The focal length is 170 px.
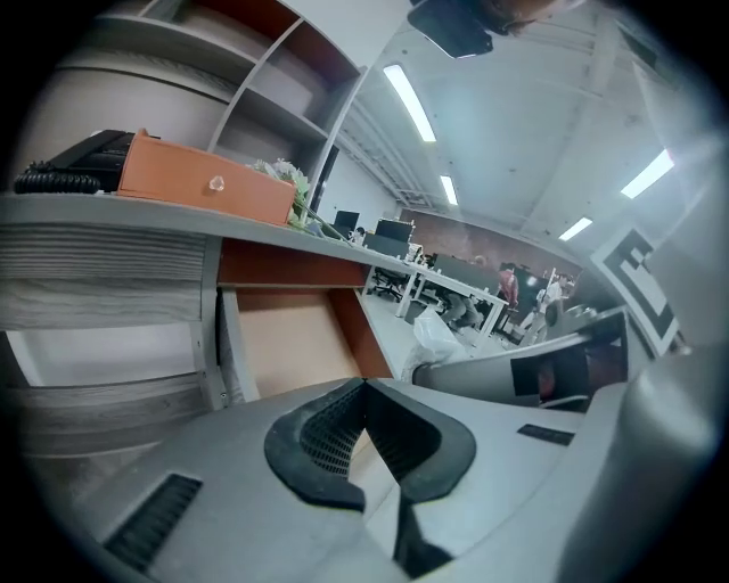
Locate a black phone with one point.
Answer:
(64, 169)

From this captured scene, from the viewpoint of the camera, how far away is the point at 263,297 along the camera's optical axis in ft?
0.687

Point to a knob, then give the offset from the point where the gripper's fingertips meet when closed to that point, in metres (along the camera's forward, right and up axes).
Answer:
(219, 183), offset (0.049, -0.192, 0.192)

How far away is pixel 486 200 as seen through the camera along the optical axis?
10.662ft

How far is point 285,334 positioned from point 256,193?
208mm

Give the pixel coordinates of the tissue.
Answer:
[435,337]

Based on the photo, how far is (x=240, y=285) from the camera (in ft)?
0.426

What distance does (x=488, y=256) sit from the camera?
393.6 cm

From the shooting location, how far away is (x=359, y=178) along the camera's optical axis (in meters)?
3.732

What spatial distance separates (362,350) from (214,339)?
199mm

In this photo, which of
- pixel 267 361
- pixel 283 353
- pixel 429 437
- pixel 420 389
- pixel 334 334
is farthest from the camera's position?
pixel 334 334

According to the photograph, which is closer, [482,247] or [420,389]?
[420,389]

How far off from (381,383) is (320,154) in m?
0.536

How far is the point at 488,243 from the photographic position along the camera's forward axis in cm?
391.5

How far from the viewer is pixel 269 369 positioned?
0.169 metres

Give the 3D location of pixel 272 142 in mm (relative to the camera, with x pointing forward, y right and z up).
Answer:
(374, -266, 439)

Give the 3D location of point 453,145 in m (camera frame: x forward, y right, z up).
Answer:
(2.099, 1.473, 2.402)

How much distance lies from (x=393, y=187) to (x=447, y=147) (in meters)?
2.070

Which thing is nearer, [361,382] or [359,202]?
[361,382]

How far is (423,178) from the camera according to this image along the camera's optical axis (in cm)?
351.9
